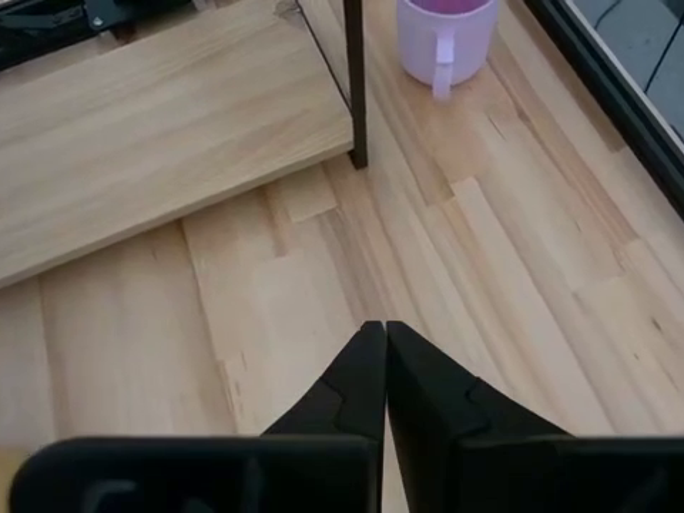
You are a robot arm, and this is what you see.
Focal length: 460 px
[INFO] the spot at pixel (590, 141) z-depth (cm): 40.3
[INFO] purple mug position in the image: (441, 33)
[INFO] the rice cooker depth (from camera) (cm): not in the image
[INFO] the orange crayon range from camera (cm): can't see any orange crayon
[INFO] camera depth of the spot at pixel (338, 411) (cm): 6.4
